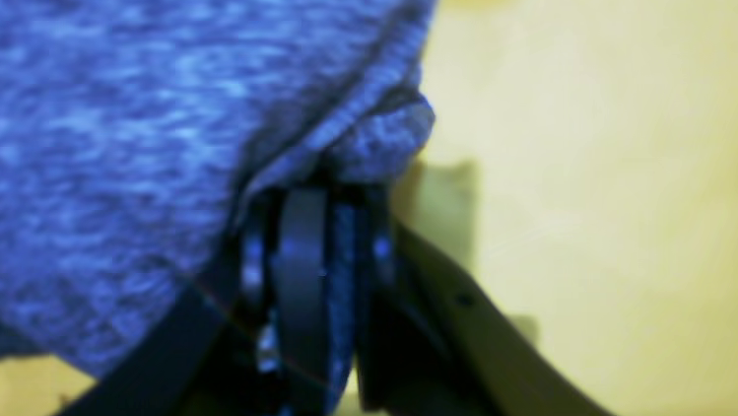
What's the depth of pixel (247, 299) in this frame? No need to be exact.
roughly 88 mm
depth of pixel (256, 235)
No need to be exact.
roughly 91 mm
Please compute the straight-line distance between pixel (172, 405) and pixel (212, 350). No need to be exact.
roughly 12 mm
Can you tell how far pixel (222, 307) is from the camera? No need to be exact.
roughly 84 mm
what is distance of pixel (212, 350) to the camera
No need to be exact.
roughly 75 mm
